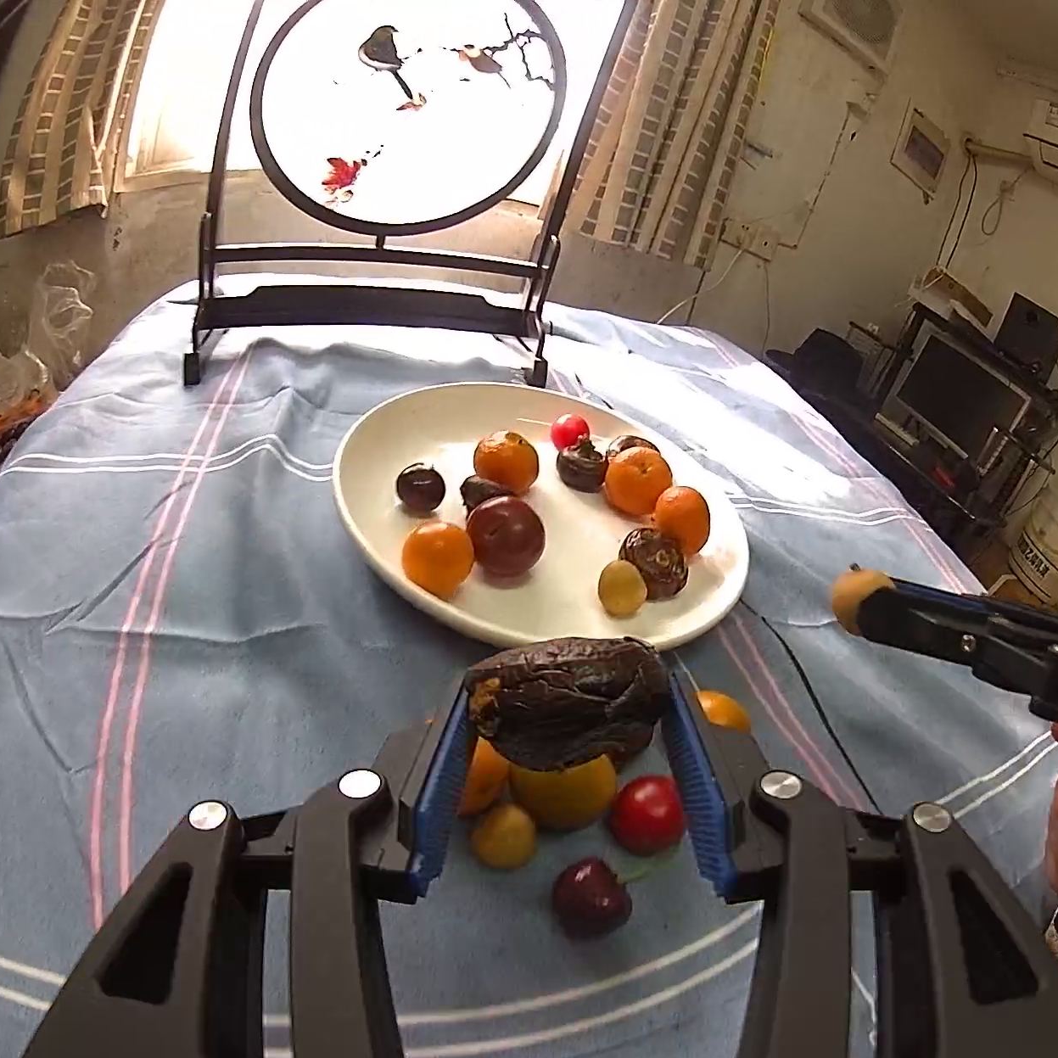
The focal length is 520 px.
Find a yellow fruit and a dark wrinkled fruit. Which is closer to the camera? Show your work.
Yellow fruit: at (503, 836), depth ≈ 16.3 cm
Dark wrinkled fruit: at (571, 705), depth ≈ 10.0 cm
Comparison: 10.0 < 16.3
Closer: dark wrinkled fruit
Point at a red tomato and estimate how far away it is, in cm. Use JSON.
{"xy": [647, 813], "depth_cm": 18.0}
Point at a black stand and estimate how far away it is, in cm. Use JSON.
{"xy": [372, 298], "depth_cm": 44.7}
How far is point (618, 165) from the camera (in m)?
0.84
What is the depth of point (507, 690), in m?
0.10
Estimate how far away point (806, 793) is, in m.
0.07
